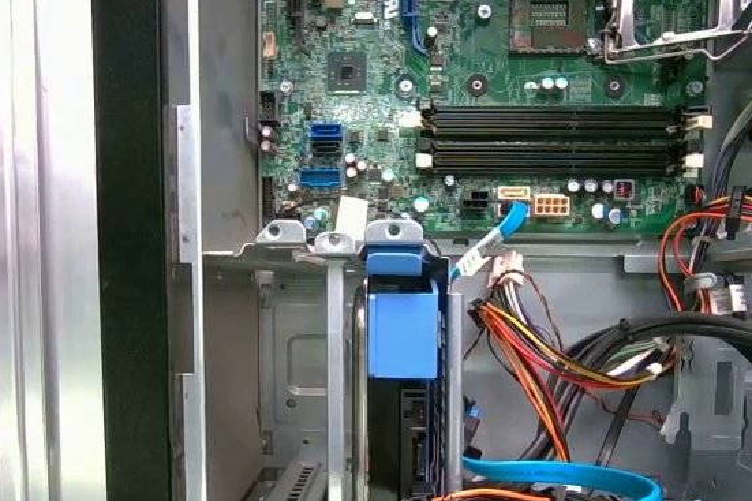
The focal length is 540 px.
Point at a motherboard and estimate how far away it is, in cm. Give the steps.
Location: (437, 105)
Edges: (259, 112), (704, 112)
Span in the image = 704 - 259 = 445 px
Real span ~ 24.2 cm
Depth = focal length * real span / span in the image = 540 * 24.2 / 445 = 29.4 cm
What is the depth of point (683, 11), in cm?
29.5
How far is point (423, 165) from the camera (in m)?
0.285
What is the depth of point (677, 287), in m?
0.305
